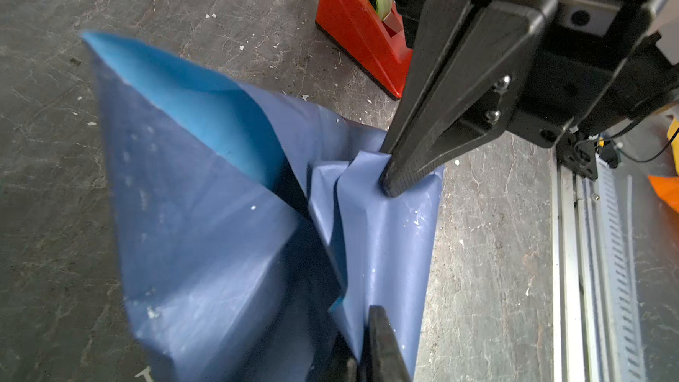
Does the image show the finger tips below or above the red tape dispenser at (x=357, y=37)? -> below
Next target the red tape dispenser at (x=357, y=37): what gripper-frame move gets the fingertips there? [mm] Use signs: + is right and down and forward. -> -9, -93, +298
